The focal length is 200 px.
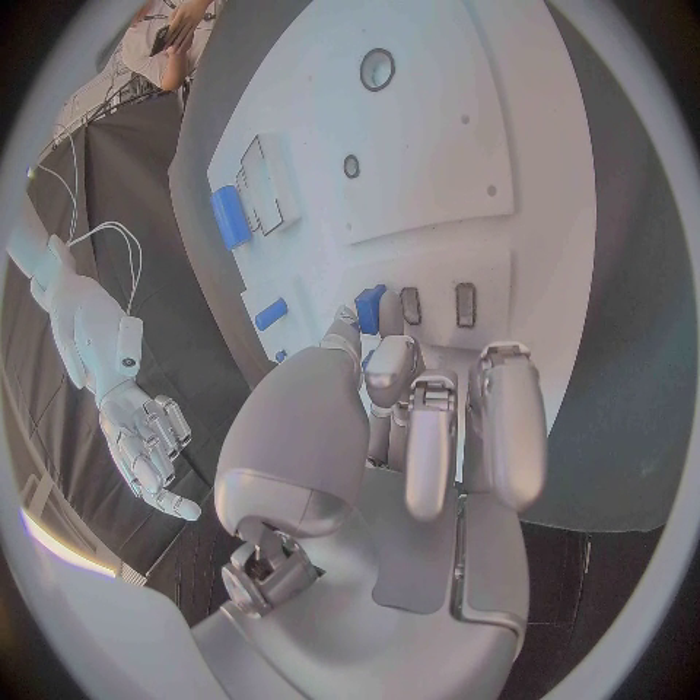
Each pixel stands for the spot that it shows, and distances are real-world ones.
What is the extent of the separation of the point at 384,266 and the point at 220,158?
0.261m

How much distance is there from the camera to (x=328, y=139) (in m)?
0.105

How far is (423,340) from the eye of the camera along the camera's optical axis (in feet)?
0.459

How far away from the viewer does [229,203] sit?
0.179m

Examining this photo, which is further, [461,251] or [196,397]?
[196,397]

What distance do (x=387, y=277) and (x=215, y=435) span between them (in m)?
1.345

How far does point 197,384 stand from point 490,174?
125.0cm

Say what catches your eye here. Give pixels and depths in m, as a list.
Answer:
- board [439,148]: 0.074 m

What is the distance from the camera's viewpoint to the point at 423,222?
0.099m

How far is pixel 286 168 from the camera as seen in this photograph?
0.135m

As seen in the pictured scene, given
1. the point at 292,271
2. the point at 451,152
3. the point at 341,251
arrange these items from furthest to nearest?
the point at 292,271
the point at 341,251
the point at 451,152

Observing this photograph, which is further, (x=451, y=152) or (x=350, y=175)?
(x=350, y=175)

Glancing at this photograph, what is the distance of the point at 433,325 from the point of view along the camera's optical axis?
129 millimetres

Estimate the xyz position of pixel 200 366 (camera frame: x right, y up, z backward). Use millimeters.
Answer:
(-829, -60, -879)

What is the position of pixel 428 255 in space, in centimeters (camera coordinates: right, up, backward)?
(4.6, 4.8, -11.0)

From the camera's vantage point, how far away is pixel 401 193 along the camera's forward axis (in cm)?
9.8

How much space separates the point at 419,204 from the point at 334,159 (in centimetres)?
6.5

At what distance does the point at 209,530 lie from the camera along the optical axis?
26.85 inches
